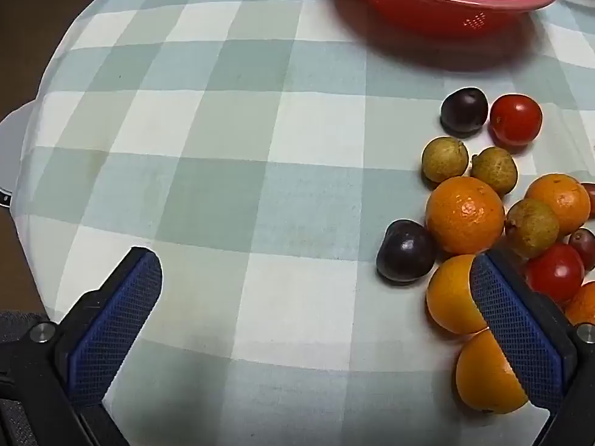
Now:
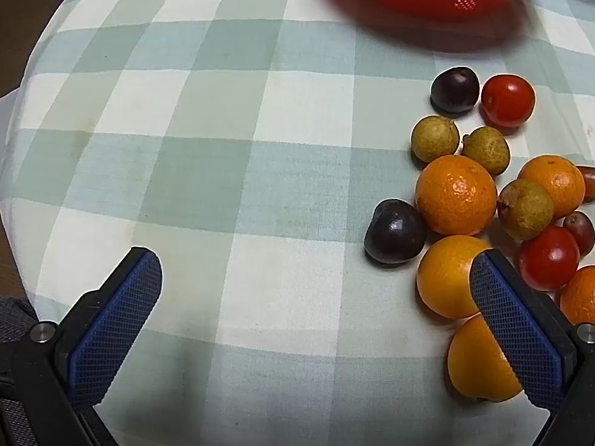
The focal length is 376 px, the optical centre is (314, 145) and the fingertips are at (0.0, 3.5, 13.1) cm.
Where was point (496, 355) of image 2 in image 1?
[502, 367]
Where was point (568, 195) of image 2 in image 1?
[573, 213]
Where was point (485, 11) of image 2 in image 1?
[494, 28]
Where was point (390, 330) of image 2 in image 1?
[400, 345]
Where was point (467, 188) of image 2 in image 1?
[475, 210]
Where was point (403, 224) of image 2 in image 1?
[413, 243]
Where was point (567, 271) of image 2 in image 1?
[571, 286]
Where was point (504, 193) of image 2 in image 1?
[511, 213]
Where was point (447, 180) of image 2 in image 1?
[456, 201]
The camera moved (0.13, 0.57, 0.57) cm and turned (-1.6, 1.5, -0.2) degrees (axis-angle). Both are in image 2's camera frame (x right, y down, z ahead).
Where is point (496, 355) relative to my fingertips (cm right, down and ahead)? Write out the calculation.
Match in image 1: (502, 367)
Lens distortion: too large to triangulate
Depth ≈ 11.1 cm
Right of the camera ≈ 6.7 cm
Down from the camera ≈ 7.7 cm
Offset = (right, down, depth) - fingertips = (6.7, 7.7, 11.1) - (0.0, 3.5, 13.1) = (6.7, 4.2, -2.0) cm
Would the fingertips close on that exact spot? no
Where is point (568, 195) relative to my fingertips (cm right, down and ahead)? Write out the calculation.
Match in image 1: (573, 213)
Lens distortion: too large to triangulate
Depth ≈ 15.3 cm
Right of the camera ≈ 12.5 cm
Down from the camera ≈ 2.4 cm
Offset = (right, down, depth) - fingertips = (12.5, 2.4, 15.3) - (0.0, 3.5, 13.1) = (12.5, -1.1, 2.2) cm
Would the fingertips close on that exact spot? no
